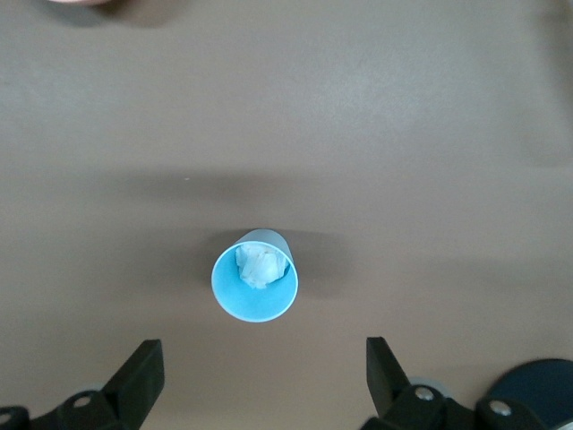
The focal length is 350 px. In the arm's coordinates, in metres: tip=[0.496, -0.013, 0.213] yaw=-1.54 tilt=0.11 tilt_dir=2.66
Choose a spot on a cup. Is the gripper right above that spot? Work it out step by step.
Cup: at (252, 305)
Spot straight below the gripper: (287, 229)
Error right in the picture ~ -0.032 m
Error up in the picture ~ -0.061 m
Picture right, in the arm's axes = (cos(yaw), sin(yaw)) = (cos(-1.54), sin(-1.54)) = (0.031, -1.000)
Picture up, in the arm's axes = (-sin(yaw), cos(yaw)) = (1.000, 0.031)
Move = error right * picture right + error up * picture up = -0.032 * (0.031, -1.000) + (-0.061) * (1.000, 0.031) = (-0.062, 0.030) m
Target = tip + move = (0.496, -0.013) + (-0.062, 0.030) = (0.434, 0.017) m
Distance to move = sqrt((-0.062)**2 + 0.030**2) = 0.069 m
Lined up (within 0.02 m)? 0.069 >= 0.02, so no
